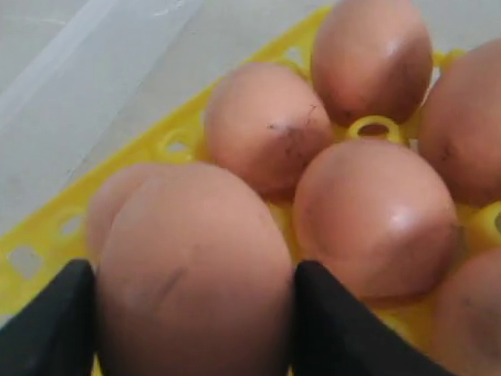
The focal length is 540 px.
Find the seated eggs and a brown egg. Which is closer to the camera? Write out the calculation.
Seated eggs: pixel (374, 55), depth: about 17.7 cm
Brown egg: pixel (192, 300), depth: about 9.2 cm
Depths: 9.2 < 17.7
Closer to the camera: brown egg
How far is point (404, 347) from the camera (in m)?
0.083
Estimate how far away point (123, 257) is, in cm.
9.8
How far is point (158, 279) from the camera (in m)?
0.093
